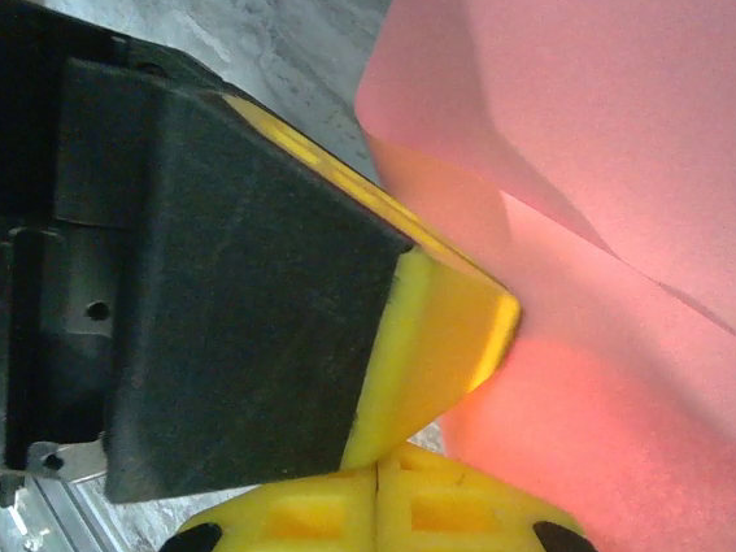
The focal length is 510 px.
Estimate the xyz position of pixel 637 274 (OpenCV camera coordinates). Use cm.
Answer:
(4.5, 0.0, 8.3)

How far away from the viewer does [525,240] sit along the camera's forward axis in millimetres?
95

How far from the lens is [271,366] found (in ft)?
0.22

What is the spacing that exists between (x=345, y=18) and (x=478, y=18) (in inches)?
1.33

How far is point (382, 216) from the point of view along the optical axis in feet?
0.22

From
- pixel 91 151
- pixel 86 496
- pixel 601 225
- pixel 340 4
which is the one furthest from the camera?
pixel 86 496

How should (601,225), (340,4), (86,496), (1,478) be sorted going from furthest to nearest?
(1,478) → (86,496) → (340,4) → (601,225)

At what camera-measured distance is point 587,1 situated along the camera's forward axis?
83 mm

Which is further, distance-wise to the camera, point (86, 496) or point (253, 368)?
point (86, 496)

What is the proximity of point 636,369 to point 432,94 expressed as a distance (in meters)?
0.07

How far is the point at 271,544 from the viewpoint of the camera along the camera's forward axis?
0.196 feet

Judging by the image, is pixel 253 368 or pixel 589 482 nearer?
pixel 253 368

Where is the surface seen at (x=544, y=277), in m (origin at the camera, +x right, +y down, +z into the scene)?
(0.033, 0.000, 0.093)

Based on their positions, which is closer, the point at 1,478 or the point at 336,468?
the point at 336,468

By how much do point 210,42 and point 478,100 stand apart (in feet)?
0.29

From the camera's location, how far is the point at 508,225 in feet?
0.32

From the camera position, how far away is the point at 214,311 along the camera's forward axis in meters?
0.06

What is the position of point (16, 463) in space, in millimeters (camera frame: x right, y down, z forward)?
(-52, 28, 75)

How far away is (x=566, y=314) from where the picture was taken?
3.60 inches

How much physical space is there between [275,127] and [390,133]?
0.04 metres

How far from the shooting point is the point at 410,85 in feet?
0.35

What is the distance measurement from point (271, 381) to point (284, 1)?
0.10 m
